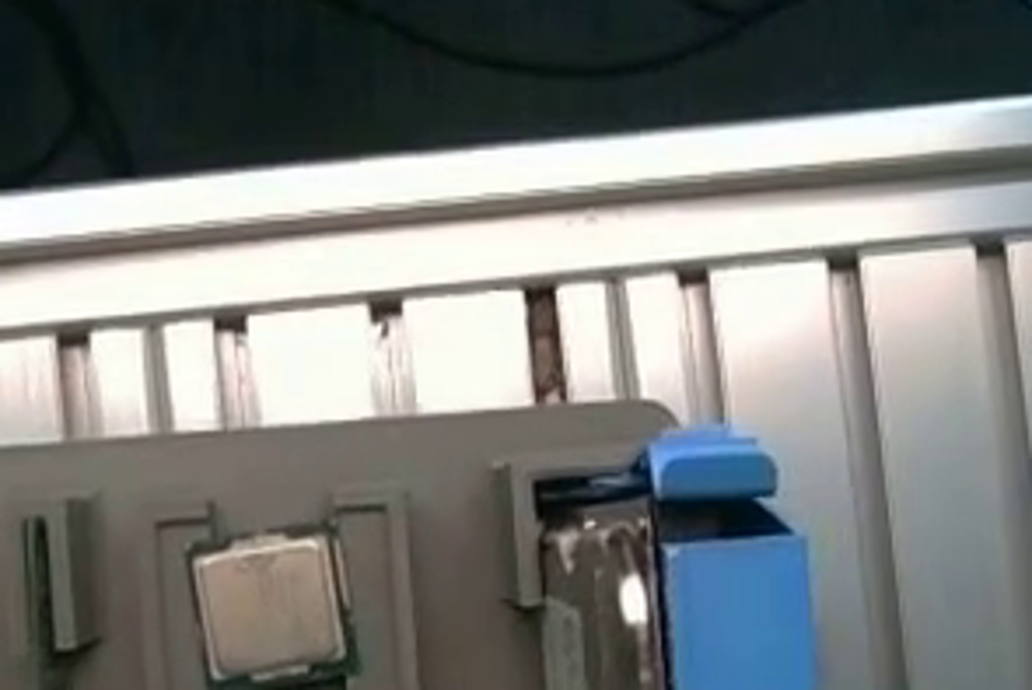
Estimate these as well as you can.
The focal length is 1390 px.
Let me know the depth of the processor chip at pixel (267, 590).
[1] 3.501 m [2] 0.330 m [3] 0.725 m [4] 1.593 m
2
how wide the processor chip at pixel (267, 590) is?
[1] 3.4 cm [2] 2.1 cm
1
